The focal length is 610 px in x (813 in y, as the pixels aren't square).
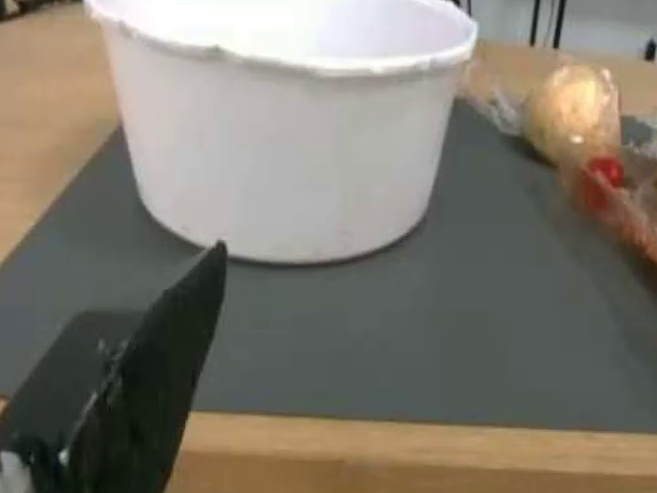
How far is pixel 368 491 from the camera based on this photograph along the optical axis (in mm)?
261

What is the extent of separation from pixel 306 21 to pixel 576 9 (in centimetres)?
288.4

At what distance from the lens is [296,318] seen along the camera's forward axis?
1.041 feet

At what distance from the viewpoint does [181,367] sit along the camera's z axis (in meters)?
0.11

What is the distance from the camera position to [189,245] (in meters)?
0.36

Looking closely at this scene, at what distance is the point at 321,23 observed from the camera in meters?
0.48

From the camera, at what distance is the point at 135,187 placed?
1.347ft

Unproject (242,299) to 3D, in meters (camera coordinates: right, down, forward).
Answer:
(-0.044, 0.021, 0.325)

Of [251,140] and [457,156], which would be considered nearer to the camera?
[251,140]

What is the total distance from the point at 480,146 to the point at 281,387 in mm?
310

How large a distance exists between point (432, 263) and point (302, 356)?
0.11m

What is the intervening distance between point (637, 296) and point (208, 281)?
317mm

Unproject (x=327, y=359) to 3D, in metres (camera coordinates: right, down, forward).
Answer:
(0.001, 0.040, 0.293)

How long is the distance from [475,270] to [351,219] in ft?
0.28

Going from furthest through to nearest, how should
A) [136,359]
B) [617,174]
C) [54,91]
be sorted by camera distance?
[54,91] → [617,174] → [136,359]

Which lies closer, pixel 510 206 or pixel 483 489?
pixel 483 489

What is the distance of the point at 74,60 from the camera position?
62.1 cm

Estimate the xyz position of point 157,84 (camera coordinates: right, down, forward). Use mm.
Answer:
(-82, -59, 312)

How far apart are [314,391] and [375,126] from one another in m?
0.11

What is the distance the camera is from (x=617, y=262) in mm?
386

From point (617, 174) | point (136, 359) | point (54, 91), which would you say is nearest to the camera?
point (136, 359)

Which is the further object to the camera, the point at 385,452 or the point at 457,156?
the point at 457,156

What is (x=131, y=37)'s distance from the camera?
0.31 metres
